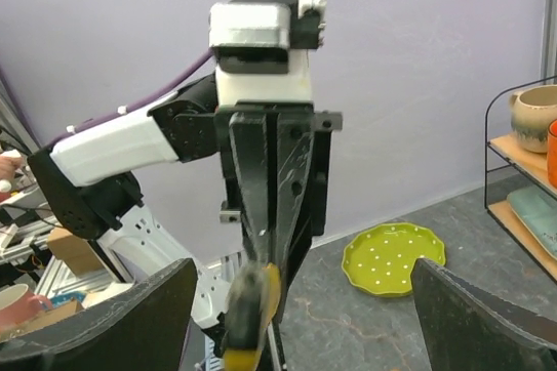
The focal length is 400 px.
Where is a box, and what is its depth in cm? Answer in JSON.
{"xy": [68, 247], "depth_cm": 96.9}
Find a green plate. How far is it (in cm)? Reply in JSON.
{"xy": [380, 257], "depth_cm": 79.0}
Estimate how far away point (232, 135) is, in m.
0.24
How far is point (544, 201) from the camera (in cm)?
76.0
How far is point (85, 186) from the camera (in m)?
0.45
